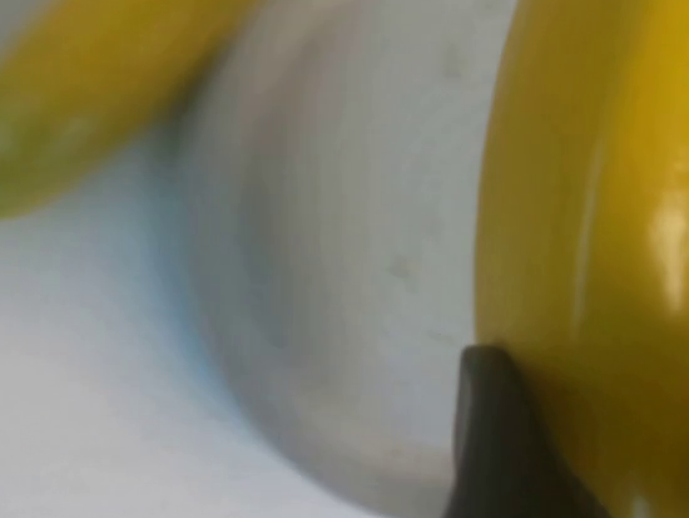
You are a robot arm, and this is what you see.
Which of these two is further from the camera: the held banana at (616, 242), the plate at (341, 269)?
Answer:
I think the plate.
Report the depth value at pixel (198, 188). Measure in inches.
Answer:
Pixel (198, 188) sits about 8.7 in away.
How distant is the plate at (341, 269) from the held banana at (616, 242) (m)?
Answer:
Roughly 0.149 m in a straight line.
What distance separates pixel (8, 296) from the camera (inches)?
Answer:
8.4 in.
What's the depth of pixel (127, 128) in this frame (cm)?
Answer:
Depth: 20.5 cm.
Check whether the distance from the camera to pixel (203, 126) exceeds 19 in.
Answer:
no
